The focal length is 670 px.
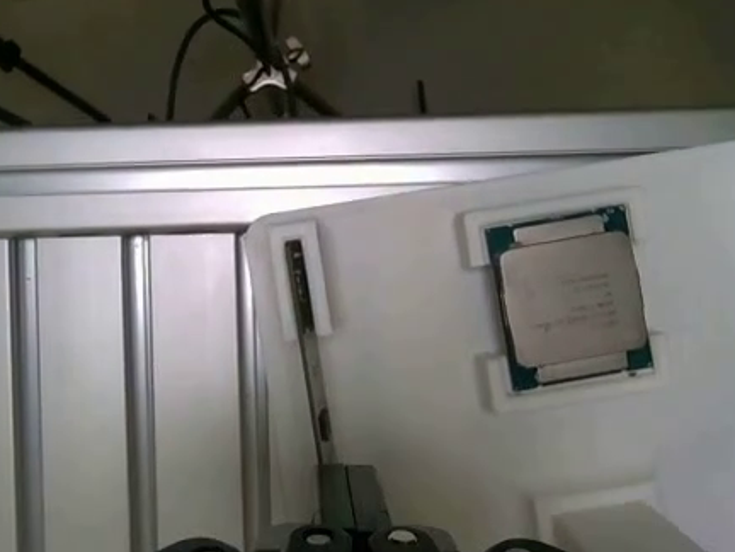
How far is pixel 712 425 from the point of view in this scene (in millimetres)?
237

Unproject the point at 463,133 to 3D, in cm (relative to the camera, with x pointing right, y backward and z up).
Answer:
(3.3, -23.3, 4.9)

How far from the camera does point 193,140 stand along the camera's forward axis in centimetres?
22.4

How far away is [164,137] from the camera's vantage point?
22.3cm

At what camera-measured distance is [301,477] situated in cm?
22.3

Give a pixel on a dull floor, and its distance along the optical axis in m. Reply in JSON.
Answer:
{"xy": [569, 21], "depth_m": 1.088}

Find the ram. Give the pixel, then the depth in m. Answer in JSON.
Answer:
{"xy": [313, 370], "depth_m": 0.208}

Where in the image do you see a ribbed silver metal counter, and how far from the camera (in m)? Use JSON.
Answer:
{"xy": [7, 380], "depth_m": 0.220}

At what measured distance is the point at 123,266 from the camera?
0.735ft

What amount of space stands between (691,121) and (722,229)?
0.04m

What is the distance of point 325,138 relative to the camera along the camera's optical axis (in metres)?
0.23

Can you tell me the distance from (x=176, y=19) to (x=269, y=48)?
1.749 ft

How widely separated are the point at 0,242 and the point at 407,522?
0.547 ft

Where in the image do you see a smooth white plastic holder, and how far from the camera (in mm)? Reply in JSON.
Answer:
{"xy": [436, 399], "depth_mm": 228}

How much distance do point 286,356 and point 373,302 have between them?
34 mm

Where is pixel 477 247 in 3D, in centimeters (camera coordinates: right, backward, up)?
(3.4, -21.8, 0.9)

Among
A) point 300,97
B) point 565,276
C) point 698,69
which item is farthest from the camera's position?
point 698,69

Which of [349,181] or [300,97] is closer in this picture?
[349,181]

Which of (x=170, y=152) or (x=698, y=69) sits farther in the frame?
(x=698, y=69)

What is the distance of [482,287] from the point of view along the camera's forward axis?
8.95 inches

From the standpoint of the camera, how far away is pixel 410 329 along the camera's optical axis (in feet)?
0.74

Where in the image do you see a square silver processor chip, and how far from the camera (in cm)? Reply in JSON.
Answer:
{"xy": [572, 292], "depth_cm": 21.7}
